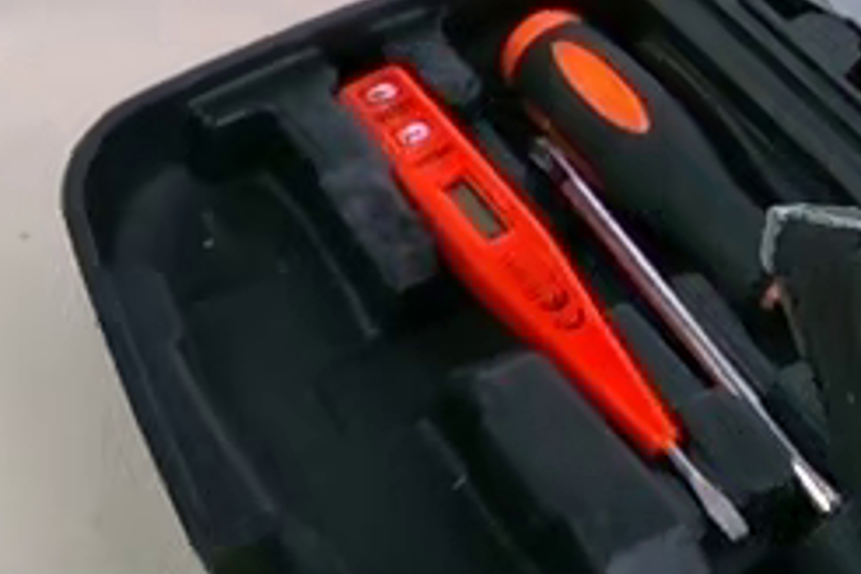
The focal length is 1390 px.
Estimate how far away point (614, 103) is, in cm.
27.8
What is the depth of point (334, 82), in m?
0.29
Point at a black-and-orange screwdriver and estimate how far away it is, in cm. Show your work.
Position in the image: (491, 236)
Edge pixels: (515, 334), (582, 283)
Span in pixels = sqrt((582 - 515)^2 + (334 - 283)^2) = 84 px
Actual span: about 1.5 cm
Distance from the camera = focal length * actual span / span in pixels = 1390 * 1.5 / 84 = 24.8 cm
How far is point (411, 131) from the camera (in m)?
0.28
